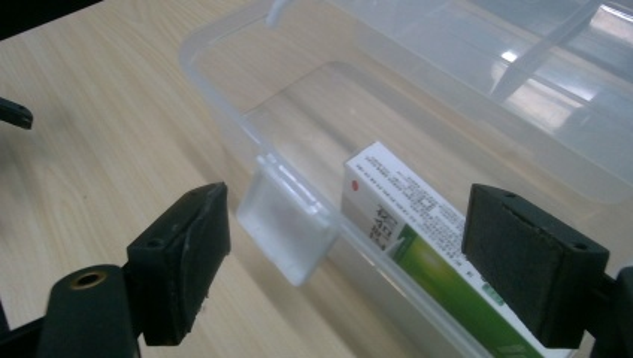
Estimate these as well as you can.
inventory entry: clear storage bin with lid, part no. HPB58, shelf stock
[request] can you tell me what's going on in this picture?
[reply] a black two-fingered gripper is positioned over the side of a clear plastic container with a white and green box inside, on a light wood-grain table.
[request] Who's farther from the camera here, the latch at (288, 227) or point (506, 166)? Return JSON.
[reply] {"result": "point (506, 166)"}
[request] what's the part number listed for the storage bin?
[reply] HPB58
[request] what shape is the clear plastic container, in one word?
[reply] rectangular
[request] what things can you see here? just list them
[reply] clear plastic bin, small carton, black gripper fingers, wooden table
